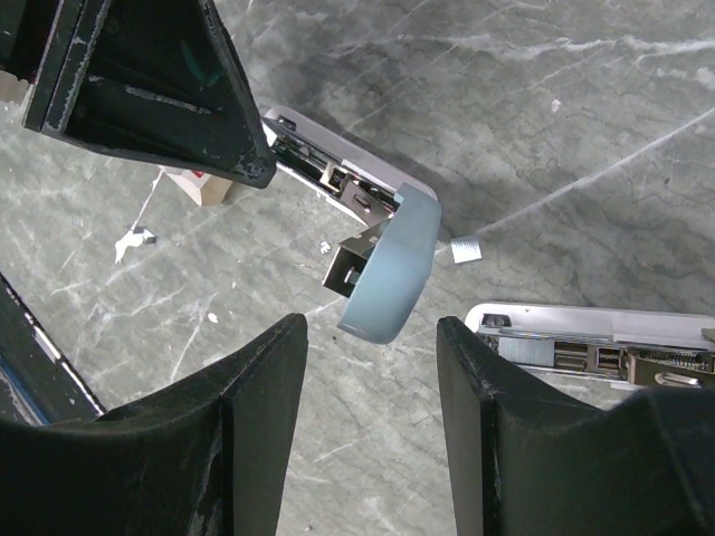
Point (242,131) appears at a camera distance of 19.0 cm.
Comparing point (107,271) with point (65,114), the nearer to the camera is point (65,114).
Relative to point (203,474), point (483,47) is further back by 13.8 cm.
